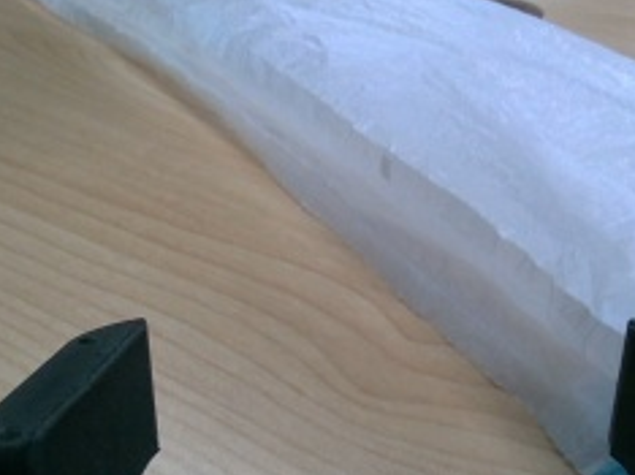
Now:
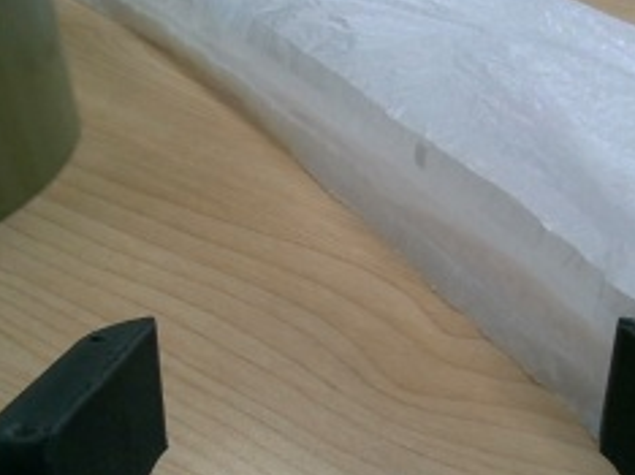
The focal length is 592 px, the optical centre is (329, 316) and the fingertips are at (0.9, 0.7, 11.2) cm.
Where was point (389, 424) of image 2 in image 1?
[352, 427]
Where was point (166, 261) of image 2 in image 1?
[141, 272]
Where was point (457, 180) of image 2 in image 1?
[419, 190]
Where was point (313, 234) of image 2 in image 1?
[284, 246]
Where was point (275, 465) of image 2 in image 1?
[240, 466]
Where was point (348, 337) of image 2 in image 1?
[315, 344]
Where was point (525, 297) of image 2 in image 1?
[484, 302]
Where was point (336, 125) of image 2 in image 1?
[309, 141]
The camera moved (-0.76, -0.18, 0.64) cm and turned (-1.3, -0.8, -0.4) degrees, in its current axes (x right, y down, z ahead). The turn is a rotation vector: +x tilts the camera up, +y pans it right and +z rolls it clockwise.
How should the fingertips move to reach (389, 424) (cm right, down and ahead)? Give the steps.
Same point in image 1: (352, 427)
Lens distortion: small
Without the rotation = (352, 427) rotated by (1.3, 0.8, 0.4) degrees = (359, 413)
Parallax in x = 359 - 389 = -30 px
Pixels from centre = 359 - 329 = 30 px
Depth = (focal length * move right - pixels from centre * move ahead) / parallax = (592 * (-0.76) - 30 * 0.64) / (-30) = (-449.92 - 19.2) / (-30) = -469.12 / (-30) = 15.6 cm
Right of the camera = (x - centre x) * depth / focal length = (389 - 329) * 15.6 / 592 = 1.6 cm
Down from the camera = (y - centre y) * depth / focal length = (424 - 316) * 15.6 / 592 = 2.8 cm
Offset = (right, down, depth) - fingertips = (1.6, 2.8, 15.6) - (0.9, 0.7, 11.2) = (0.7, 2.1, 4.4) cm
Between the fingers? no
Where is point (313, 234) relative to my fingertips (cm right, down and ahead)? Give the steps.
Same point in image 1: (284, 246)
Lens distortion: small
Without the rotation = (284, 246) rotated by (1.3, 0.8, 0.4) degrees = (293, 232)
Parallax in x = 293 - 313 = -20 px
Pixels from centre = 293 - 329 = -36 px
Depth = (focal length * move right - pixels from centre * move ahead) / parallax = (592 * (-0.76) - (-36) * 0.64) / (-20) = (-449.92 - (-23.04)) / (-20) = -426.88 / (-20) = 21.3 cm
Right of the camera = (x - centre x) * depth / focal length = (313 - 329) * 21.3 / 592 = -0.6 cm
Down from the camera = (y - centre y) * depth / focal length = (234 - 316) * 21.3 / 592 = -3.0 cm
Offset = (right, down, depth) - fingertips = (-0.6, -3.0, 21.3) - (0.9, 0.7, 11.2) = (-1.5, -3.7, 10.1) cm
Between the fingers? no
